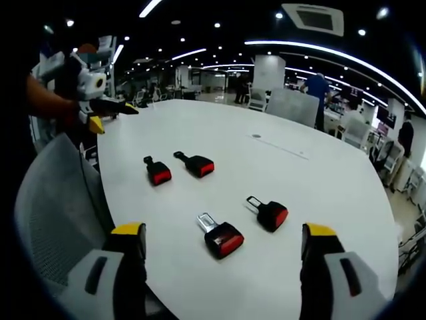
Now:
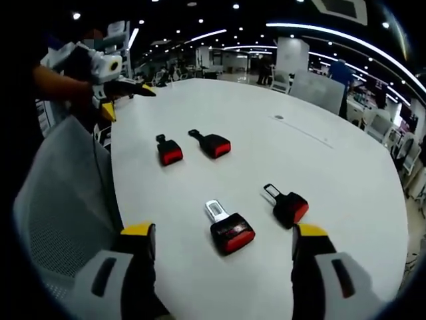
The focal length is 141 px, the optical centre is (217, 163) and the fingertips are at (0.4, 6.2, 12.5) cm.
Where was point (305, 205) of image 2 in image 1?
[284, 210]
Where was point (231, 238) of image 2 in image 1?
[224, 243]
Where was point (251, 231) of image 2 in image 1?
[241, 236]
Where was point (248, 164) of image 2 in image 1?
[231, 180]
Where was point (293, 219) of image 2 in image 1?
[275, 224]
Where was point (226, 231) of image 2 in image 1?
[219, 238]
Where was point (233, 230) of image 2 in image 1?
[224, 236]
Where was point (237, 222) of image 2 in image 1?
[228, 229]
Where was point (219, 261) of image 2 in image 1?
[214, 264]
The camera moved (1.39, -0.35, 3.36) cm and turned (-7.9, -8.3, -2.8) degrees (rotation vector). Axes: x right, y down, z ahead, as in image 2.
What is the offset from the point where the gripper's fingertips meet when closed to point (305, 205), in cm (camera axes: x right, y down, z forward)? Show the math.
Match in image 1: (284, 210)
Lens distortion: too large to triangulate
Estimated depth ≈ 18.8 cm
Right of the camera ≈ 14.0 cm
Down from the camera ≈ 6.6 cm
From the fingertips = (right, down, depth) - fingertips = (14.0, 6.6, 18.8) - (0.4, 6.2, 12.5) = (13.6, 0.4, 6.3) cm
Is that point where the fingertips would close? no
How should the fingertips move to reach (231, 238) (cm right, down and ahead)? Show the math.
Match in image 1: (224, 243)
Lens distortion: too large to triangulate
Estimated depth ≈ 15.9 cm
Right of the camera ≈ 1.7 cm
Down from the camera ≈ 9.4 cm
From the fingertips = (right, down, depth) - fingertips = (1.7, 9.4, 15.9) - (0.4, 6.2, 12.5) = (1.3, 3.2, 3.4) cm
Is that point where the fingertips would close? no
